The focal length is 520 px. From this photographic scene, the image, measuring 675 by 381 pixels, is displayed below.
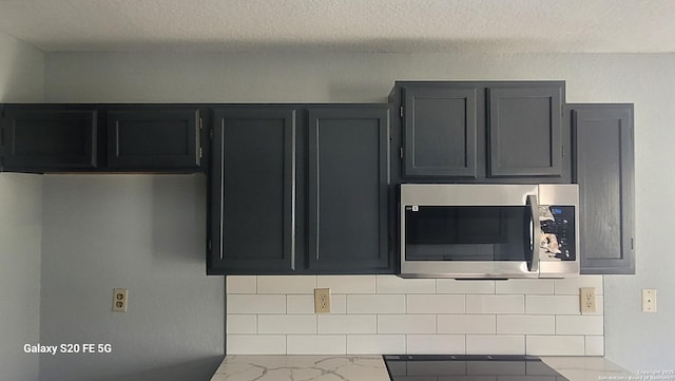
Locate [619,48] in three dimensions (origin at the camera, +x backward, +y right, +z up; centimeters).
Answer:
(-236, 128, 64)

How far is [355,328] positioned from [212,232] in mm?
808

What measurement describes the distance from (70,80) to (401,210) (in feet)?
5.43

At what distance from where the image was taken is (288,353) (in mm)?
2389

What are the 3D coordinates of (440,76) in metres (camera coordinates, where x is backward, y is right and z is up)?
(-2.44, 0.48, 0.53)

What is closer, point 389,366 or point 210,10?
point 210,10

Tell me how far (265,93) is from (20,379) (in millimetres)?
1667

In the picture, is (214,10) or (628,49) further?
(628,49)

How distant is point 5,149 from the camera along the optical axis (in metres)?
2.11

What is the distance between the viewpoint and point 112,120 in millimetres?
2119

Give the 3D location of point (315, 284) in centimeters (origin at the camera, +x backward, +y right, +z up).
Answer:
(-241, -10, -43)

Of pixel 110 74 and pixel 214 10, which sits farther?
pixel 110 74

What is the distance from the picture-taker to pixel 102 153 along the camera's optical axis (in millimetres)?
2127

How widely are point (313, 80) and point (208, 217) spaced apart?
81 cm

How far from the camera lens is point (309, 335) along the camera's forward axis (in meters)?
2.40

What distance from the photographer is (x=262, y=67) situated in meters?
2.43

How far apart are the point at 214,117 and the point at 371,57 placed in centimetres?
80

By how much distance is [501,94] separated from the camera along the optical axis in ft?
6.94

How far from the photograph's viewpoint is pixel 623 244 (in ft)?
7.02

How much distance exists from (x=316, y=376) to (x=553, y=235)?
1.10 metres

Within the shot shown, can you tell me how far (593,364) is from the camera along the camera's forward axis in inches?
89.5
